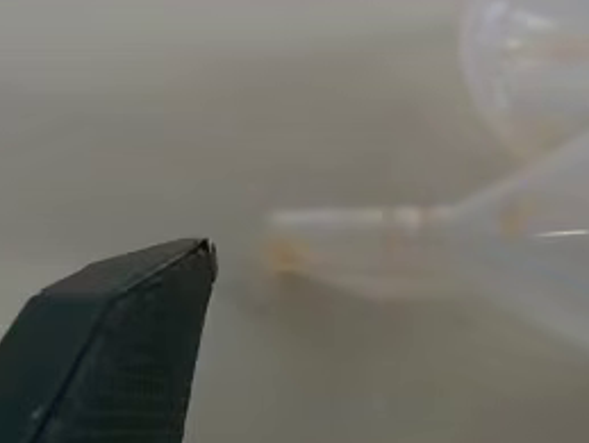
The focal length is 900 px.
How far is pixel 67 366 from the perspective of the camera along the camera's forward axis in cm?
7.0

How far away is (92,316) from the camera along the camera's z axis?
7.6 cm

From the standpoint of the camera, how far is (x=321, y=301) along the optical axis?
0.132 m

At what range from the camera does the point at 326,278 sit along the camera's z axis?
5.29 inches
